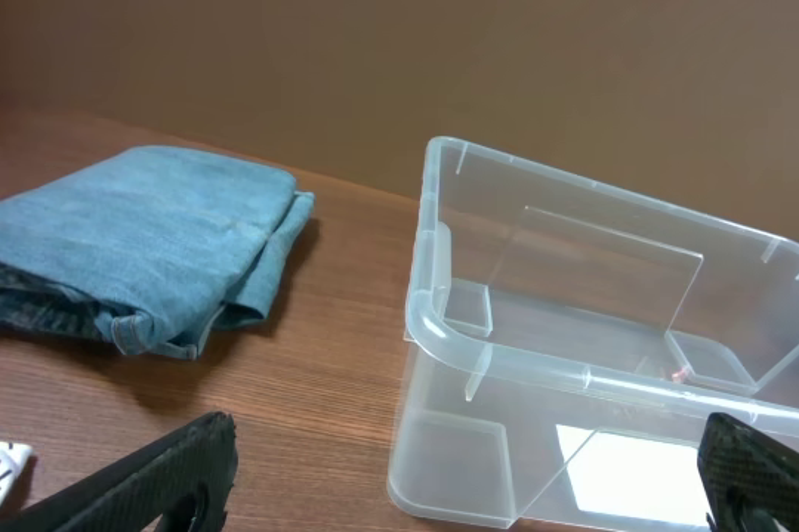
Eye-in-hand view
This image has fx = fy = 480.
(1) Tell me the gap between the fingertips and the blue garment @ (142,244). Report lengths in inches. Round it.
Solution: 12 inches
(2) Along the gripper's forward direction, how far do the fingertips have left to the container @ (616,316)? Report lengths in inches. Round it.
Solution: 14 inches
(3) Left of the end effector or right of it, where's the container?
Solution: right
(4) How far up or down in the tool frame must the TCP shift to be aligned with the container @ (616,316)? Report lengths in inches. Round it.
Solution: 8 inches down
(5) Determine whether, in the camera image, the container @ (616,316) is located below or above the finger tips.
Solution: above
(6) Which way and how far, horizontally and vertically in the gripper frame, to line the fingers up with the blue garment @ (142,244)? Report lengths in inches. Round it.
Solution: 8 inches to the left, 2 inches down
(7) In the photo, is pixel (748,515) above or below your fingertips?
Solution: below
